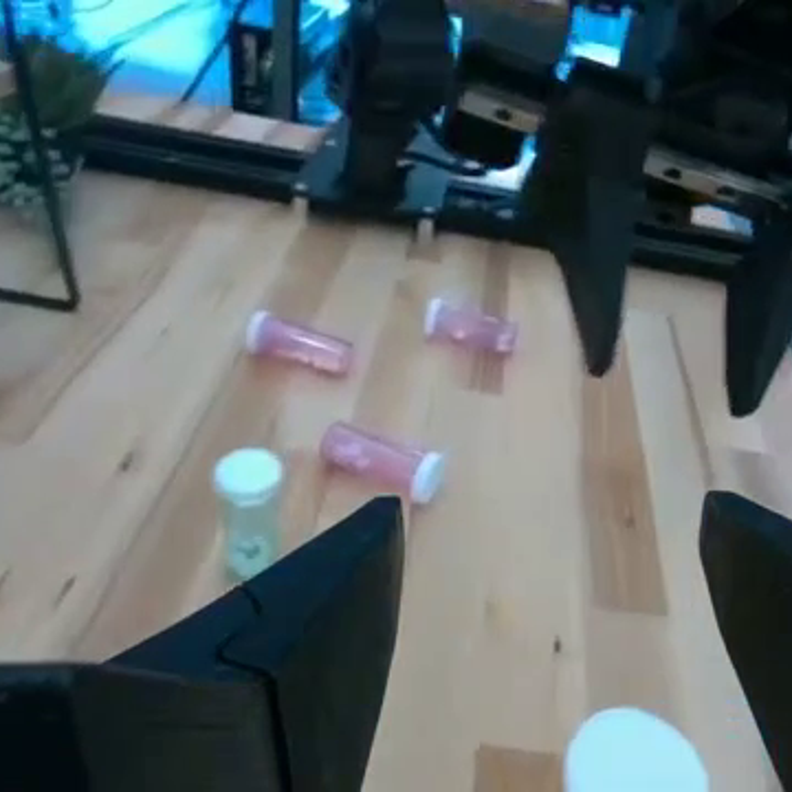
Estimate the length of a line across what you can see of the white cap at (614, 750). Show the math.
Actual span ≈ 4.1 cm
Opposite edges: (568, 750), (694, 750)
Apparent span = 694 - 568 = 126 px
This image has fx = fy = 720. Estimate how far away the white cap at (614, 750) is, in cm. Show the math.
Distance from the camera = focal length × actual span / apparent span = 720 × 4.1 / 126 = 23.4 cm
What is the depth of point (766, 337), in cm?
21.9
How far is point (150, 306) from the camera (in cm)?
46.6
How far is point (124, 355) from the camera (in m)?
0.424
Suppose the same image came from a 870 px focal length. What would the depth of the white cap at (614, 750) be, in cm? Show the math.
Distance from the camera = focal length × actual span / apparent span = 870 × 4.1 / 126 = 28.3 cm
